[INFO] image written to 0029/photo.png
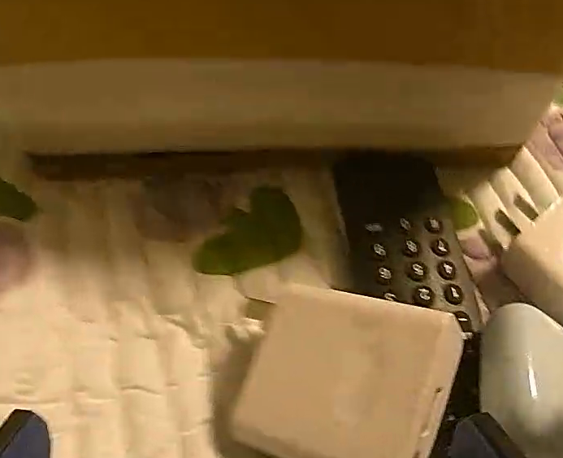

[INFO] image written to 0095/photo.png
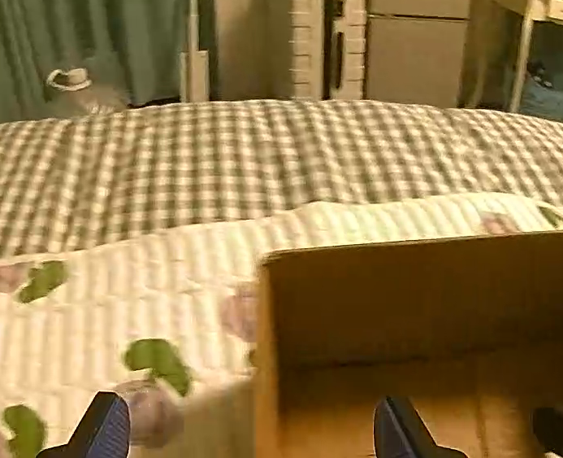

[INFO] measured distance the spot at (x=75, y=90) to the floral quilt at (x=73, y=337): 130 cm
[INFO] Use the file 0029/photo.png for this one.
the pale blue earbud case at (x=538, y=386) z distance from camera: 12 cm
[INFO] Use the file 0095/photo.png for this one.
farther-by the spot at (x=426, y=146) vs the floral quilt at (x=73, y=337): 16 cm
